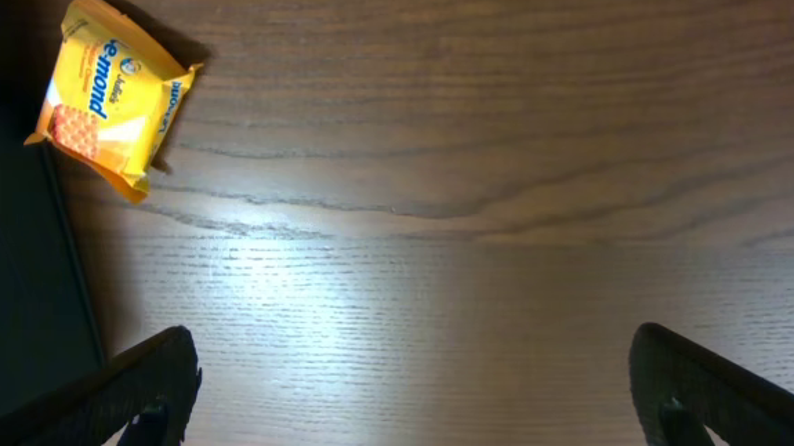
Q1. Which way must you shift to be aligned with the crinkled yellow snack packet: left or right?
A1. Left, as far as I can tell.

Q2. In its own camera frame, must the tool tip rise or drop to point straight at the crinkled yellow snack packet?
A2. The answer is up.

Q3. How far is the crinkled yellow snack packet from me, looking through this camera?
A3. Approximately 201 millimetres.

